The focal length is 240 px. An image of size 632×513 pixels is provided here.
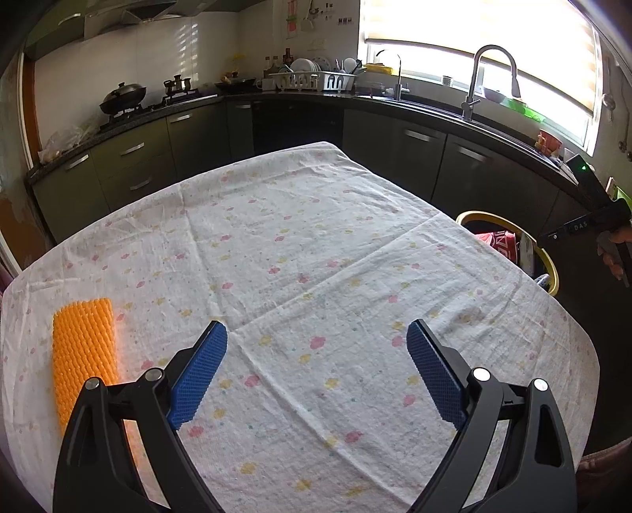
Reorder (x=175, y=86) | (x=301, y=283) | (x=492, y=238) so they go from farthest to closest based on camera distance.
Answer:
(x=175, y=86), (x=492, y=238), (x=301, y=283)

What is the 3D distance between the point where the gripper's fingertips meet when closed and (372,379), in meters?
0.05

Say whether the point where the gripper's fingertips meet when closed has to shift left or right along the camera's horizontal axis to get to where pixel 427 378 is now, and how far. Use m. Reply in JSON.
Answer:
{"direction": "right", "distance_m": 0.047}

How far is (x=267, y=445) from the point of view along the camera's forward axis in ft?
0.34

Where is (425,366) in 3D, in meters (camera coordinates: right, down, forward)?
(0.047, 0.044, 0.087)

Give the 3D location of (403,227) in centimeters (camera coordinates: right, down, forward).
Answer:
(10.0, -3.6, 25.5)

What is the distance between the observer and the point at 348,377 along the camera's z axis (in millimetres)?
136

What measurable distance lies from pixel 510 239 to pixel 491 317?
23.1 centimetres

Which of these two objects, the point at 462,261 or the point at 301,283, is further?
the point at 462,261

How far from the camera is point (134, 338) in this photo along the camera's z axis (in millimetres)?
141

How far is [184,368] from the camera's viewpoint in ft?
0.24

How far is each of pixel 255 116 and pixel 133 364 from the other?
1.30 meters

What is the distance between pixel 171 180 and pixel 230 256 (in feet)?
4.41

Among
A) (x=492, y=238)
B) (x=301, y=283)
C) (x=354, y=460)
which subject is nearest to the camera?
(x=354, y=460)

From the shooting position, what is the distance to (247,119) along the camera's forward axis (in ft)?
3.80

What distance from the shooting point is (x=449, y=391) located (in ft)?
0.21

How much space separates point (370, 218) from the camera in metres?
0.27

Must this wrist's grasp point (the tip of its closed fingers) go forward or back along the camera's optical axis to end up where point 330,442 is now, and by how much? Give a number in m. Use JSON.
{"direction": "back", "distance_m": 0.025}

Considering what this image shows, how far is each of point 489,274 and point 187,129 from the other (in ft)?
4.95

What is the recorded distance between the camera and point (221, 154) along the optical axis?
137.8 cm

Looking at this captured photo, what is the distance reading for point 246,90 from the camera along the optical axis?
1259 mm

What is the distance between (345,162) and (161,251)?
0.31 metres

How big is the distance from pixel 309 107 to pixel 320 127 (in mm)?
106

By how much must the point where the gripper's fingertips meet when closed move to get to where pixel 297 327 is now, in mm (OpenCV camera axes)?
(-11, 11, 32)

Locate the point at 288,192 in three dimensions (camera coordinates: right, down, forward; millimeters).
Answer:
(-32, -87, 305)

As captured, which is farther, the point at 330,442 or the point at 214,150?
the point at 214,150

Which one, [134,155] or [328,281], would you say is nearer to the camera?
[328,281]
